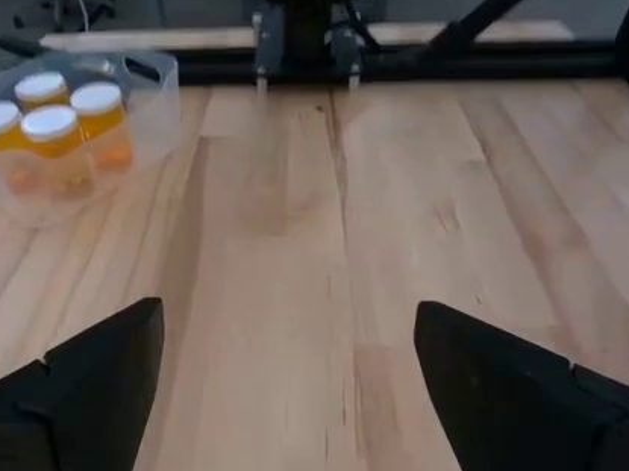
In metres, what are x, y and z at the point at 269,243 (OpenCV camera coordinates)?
(-0.037, 0.006, 0.389)

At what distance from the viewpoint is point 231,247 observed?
383mm

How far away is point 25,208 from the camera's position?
37.6cm

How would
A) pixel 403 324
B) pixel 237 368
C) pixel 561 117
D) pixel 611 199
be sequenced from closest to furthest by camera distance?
pixel 237 368 → pixel 403 324 → pixel 611 199 → pixel 561 117

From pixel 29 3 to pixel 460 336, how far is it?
4.277 meters

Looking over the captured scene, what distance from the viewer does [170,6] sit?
10.105 feet

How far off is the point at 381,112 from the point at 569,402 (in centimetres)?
50.0

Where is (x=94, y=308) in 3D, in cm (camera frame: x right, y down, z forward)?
(-15.7, 5.2, 33.3)

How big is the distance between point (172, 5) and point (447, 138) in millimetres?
3135

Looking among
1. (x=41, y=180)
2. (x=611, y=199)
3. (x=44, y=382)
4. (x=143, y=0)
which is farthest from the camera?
(x=143, y=0)

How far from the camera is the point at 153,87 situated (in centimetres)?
49.0

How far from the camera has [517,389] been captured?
7.7 cm

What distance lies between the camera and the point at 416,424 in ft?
0.930

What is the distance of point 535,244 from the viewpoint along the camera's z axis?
0.396 m

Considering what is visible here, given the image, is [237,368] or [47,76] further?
[47,76]

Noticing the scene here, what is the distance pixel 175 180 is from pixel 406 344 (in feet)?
0.837

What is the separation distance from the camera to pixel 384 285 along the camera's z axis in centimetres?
36.1

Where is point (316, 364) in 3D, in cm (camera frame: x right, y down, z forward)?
(0.0, 8.1, 30.9)

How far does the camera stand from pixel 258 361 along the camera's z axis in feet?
1.013

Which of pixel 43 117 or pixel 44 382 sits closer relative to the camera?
pixel 44 382

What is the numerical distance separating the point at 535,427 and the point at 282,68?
54.8cm

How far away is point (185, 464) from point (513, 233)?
0.295m

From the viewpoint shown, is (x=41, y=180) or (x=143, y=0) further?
(x=143, y=0)
